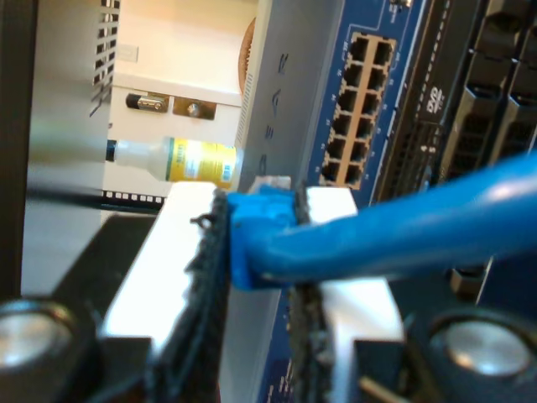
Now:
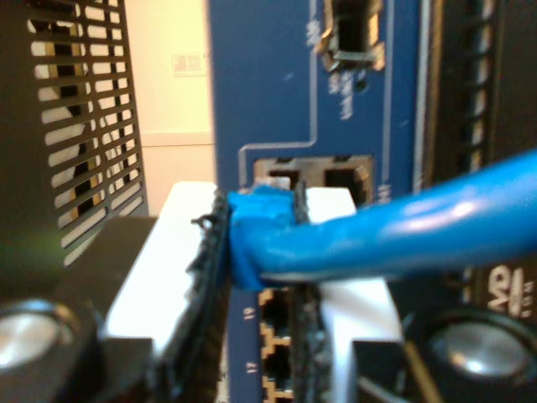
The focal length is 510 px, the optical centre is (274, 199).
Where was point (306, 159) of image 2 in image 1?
[373, 35]
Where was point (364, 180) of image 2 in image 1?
[391, 50]
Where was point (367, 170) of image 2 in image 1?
[394, 47]
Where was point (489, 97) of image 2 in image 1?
[445, 25]
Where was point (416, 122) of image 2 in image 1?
[415, 30]
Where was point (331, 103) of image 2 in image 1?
[388, 14]
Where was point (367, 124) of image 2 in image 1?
[398, 27]
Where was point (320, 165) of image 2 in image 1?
[377, 39]
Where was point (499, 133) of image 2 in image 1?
[445, 39]
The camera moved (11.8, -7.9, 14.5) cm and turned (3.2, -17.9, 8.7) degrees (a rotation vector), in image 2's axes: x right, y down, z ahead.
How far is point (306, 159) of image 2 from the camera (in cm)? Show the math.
In image 1: (373, 35)
Lens distortion: small
With the camera's turn undone = (373, 35) rotated by (-3.2, 17.9, -8.7) degrees = (523, 23)
Disparity in x = 523 - 306 = 217 px
Pixels from centre = 523 - 274 = 249 px
Depth = (focal length × move right - pixels from centre × move ahead) / disparity = (510 × 11.8 - 249 × 14.5) / 217 = (6018 - 3610.5) / 217 = 2407.5 / 217 = 11.1 cm
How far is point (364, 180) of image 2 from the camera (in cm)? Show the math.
In image 1: (391, 50)
Lens distortion: small
With the camera's turn undone = (391, 50) rotated by (-3.2, 17.9, -8.7) degrees = (548, 34)
Disparity in x = 548 - 364 = 184 px
Pixels from centre = 548 - 274 = 274 px
Depth = (focal length × move right - pixels from centre × move ahead) / disparity = (510 × 11.8 - 274 × 14.5) / 184 = (6018 - 3973) / 184 = 2045 / 184 = 11.1 cm
